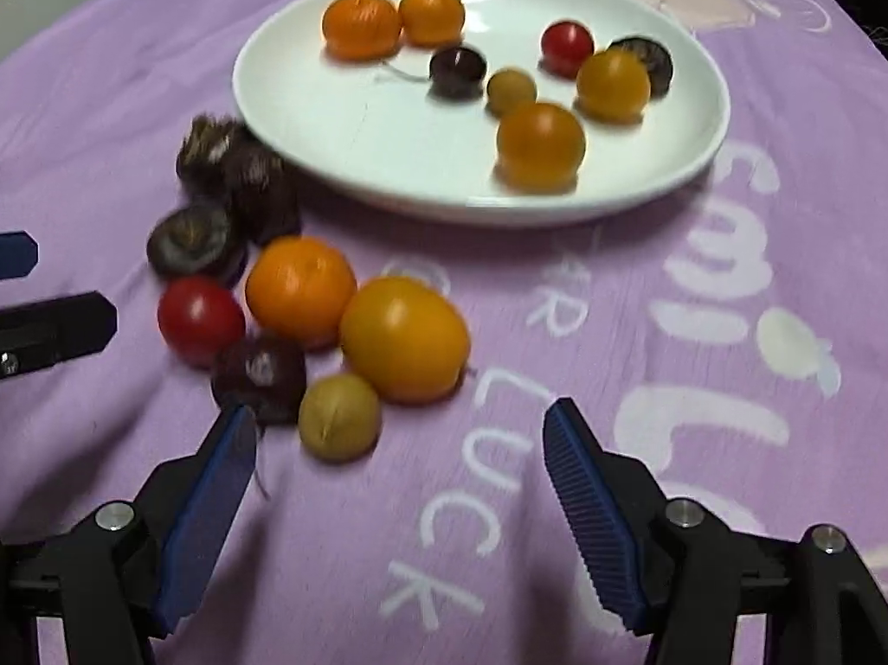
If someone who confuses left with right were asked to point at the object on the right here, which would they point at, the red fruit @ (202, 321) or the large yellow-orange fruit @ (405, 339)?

the red fruit

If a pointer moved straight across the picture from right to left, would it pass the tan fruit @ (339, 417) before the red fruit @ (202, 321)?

yes

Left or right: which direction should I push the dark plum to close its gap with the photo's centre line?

right

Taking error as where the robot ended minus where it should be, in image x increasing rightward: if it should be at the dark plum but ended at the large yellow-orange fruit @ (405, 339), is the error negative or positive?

positive

